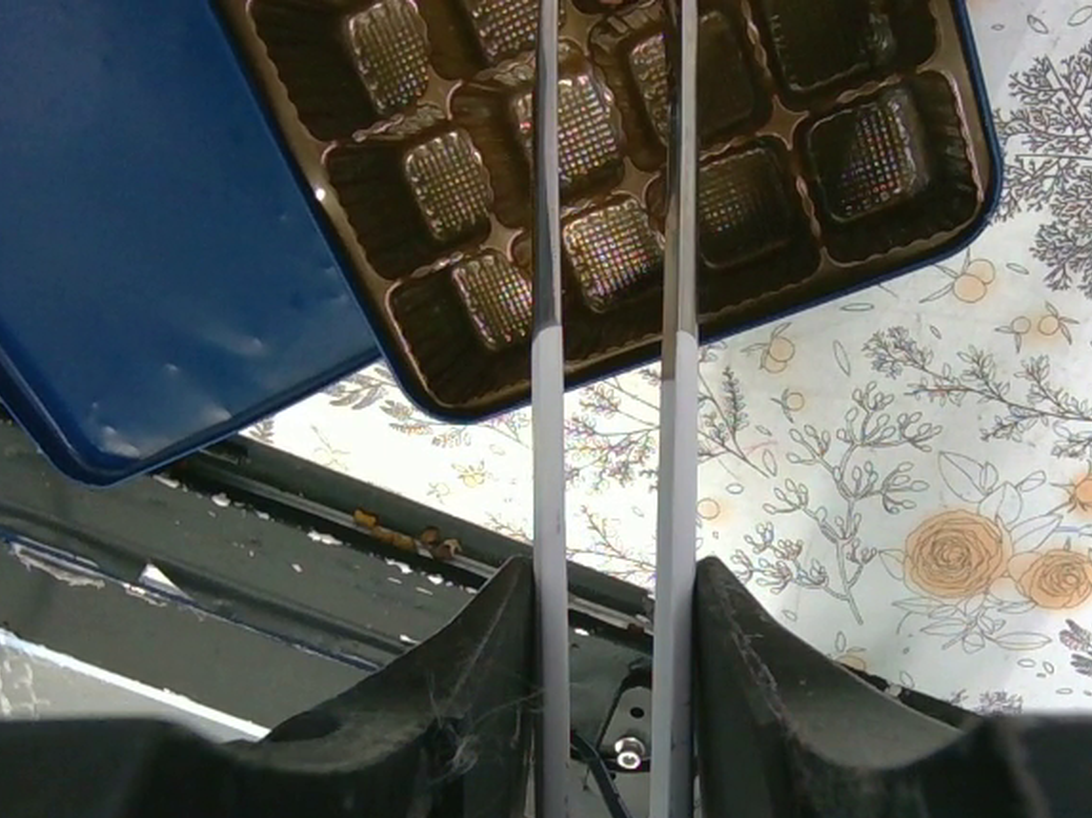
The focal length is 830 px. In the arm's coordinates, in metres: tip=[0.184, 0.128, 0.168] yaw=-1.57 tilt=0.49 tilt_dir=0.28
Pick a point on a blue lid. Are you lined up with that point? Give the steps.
Blue lid: pixel (42, 134)
Where the gripper would land: (688, 337)
Gap right in the picture ~ -0.241 m
Gap up in the picture ~ 0.072 m
Picture right, in the arm's axes = (cos(yaw), sin(yaw)) = (cos(-1.57), sin(-1.57)) = (0.001, -1.000)
Picture up, in the arm's axes = (-sin(yaw), cos(yaw)) = (1.000, 0.001)
Move = gap right * picture right + gap up * picture up = -0.241 * (0.001, -1.000) + 0.072 * (1.000, 0.001) = (0.072, 0.241) m
New position = tip + move = (0.184, 0.128) + (0.072, 0.241) = (0.256, 0.369) m
Distance to move = sqrt(0.072**2 + 0.241**2) = 0.252 m
Lined up (within 0.02 m)? 0.252 >= 0.02, so no
